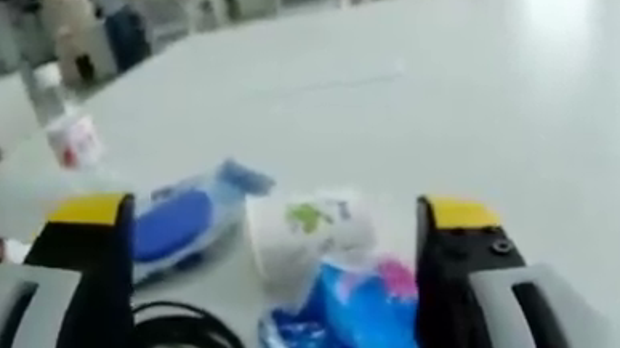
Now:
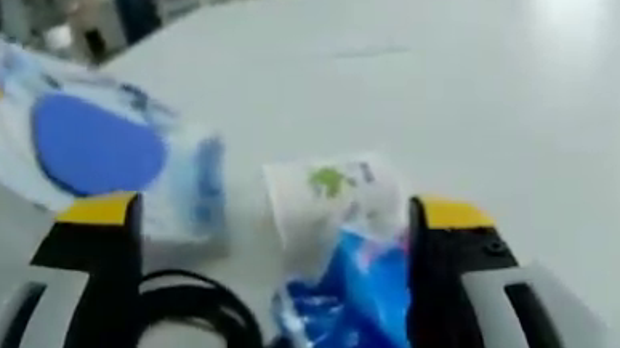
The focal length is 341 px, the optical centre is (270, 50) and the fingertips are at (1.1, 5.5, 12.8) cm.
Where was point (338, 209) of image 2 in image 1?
[315, 245]
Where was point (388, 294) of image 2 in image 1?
[366, 319]
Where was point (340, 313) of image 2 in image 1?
[322, 337]
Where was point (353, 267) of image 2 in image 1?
[332, 296]
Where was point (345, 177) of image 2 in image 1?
[322, 214]
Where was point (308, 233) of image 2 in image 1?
[288, 266]
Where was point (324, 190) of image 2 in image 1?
[301, 226]
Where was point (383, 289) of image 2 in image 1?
[361, 315]
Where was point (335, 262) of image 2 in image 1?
[315, 291]
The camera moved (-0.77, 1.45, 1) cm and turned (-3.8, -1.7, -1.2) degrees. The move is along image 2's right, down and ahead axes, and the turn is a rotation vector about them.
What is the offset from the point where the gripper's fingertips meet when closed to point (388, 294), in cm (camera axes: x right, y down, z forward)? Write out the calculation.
In image 1: (366, 319)
Lens distortion: too large to triangulate
Depth ≈ 13.5 cm
Right of the camera ≈ 6.1 cm
Down from the camera ≈ 12.6 cm
Offset = (right, down, depth) − fingertips = (6.1, 12.6, 13.5) − (1.1, 5.5, 12.8) = (5.0, 7.1, 0.7) cm
Between the fingers? no
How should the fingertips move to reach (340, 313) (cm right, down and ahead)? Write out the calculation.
In image 1: (322, 337)
Lens distortion: too large to triangulate
Depth ≈ 14.5 cm
Right of the camera ≈ 3.9 cm
Down from the camera ≈ 14.7 cm
Offset = (right, down, depth) − fingertips = (3.9, 14.7, 14.5) − (1.1, 5.5, 12.8) = (2.8, 9.2, 1.7) cm
Between the fingers? no
